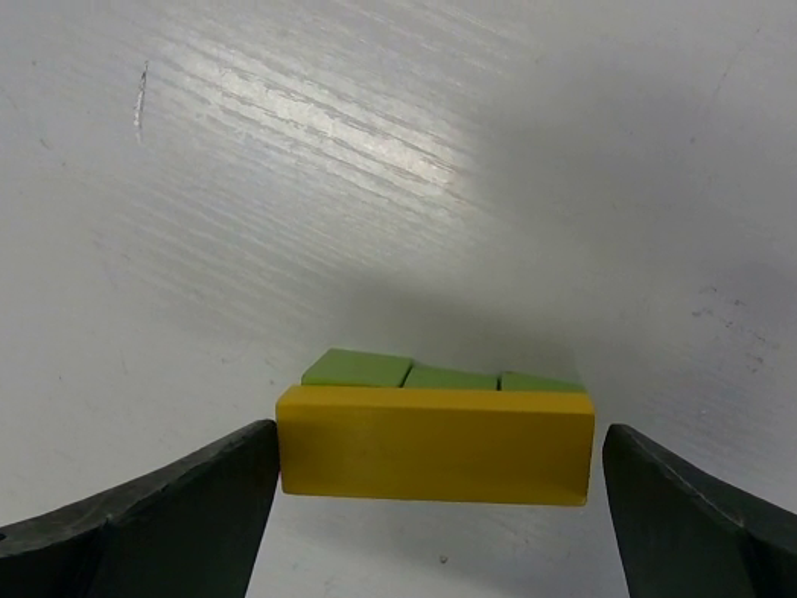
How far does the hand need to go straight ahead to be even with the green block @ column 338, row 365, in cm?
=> 2.3 cm forward.
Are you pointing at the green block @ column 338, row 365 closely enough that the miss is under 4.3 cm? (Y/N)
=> Y
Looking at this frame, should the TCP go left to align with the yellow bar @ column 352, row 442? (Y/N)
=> Y
